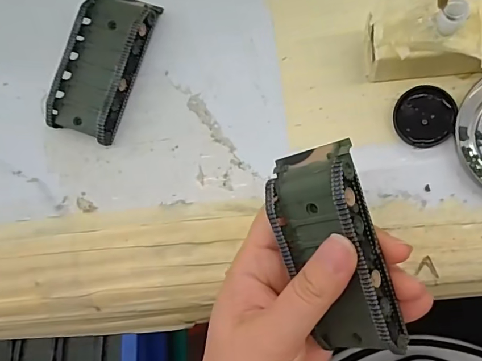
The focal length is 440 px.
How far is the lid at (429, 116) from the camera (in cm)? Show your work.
Opposite edges: (392, 116), (456, 116)
True size ≈ 3.8 cm
Size in the image = 456 − 392 = 64 px
Depth = focal length × true size / size in the image = 440 × 3.8 / 64 = 26.1 cm
